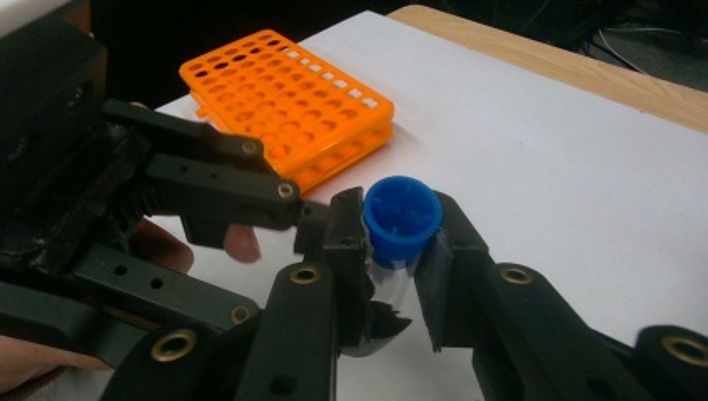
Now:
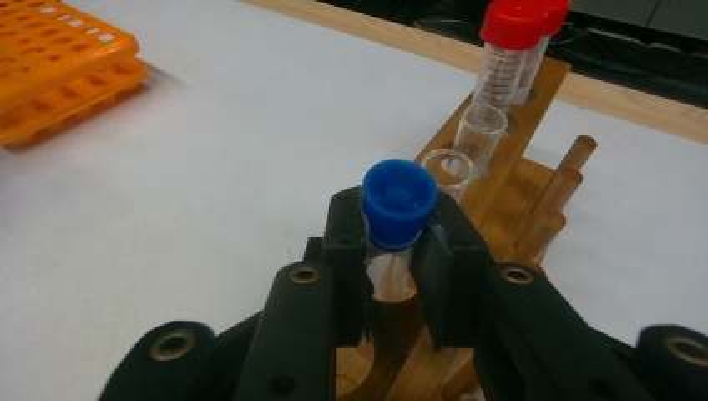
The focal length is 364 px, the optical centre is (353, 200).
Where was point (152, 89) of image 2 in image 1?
[392, 146]
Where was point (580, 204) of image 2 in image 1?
out of view
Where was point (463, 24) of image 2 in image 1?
[667, 33]
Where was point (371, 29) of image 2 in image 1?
[612, 82]
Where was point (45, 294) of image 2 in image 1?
hidden
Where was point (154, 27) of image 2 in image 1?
[383, 74]
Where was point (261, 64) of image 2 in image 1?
[497, 126]
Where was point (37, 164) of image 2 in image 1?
hidden
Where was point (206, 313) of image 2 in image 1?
out of view
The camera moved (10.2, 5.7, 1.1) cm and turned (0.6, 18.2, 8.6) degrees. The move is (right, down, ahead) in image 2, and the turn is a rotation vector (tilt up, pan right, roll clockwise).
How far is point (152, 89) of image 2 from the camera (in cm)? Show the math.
Match in image 1: (392, 146)
Lens distortion: small
With the camera's turn undone = (392, 146) rotated by (-0.6, -18.2, -8.6) degrees = (267, 152)
Parallax in x = 267 - 152 = 115 px
Pixels from centre = 267 - 353 = -86 px
Depth = (focal length × move right - pixels from centre × move ahead) / parallax = (364 × 10.2 - (-86) × 1.1) / 115 = (3712.8 - (-94.6)) / 115 = 3807.4 / 115 = 33.1 cm
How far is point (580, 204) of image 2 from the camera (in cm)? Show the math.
Match in image 1: out of view, so can't triangulate
Depth by eye ≈ 24.1 cm
